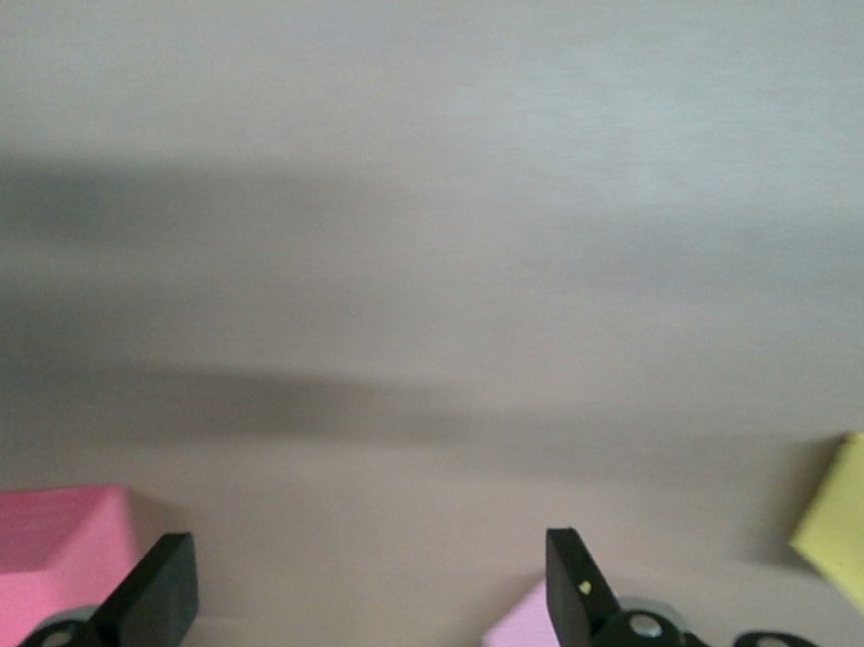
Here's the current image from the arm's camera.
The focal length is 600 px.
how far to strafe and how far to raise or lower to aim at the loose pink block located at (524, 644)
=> Translate 64 mm to the right and 104 mm down.
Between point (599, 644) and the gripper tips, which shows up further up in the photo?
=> In the photo, the gripper tips appear further up.
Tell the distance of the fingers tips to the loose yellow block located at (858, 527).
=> 232 mm from the fingertips.
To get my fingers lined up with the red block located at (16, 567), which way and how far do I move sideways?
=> About 131 mm to the left, I think.
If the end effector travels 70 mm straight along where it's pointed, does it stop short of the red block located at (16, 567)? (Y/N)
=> N.
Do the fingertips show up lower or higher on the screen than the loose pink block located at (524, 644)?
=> In the camera image, the fingertips appear higher than the loose pink block located at (524, 644).
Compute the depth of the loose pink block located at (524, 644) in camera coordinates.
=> Roughly 276 mm from the viewpoint.
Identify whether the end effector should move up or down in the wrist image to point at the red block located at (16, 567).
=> Move down in the image.
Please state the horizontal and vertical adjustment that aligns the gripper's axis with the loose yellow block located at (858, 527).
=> The in-plane displacement from the gripper axis to the loose yellow block located at (858, 527) amounts to 209 mm to the right and 43 mm down.
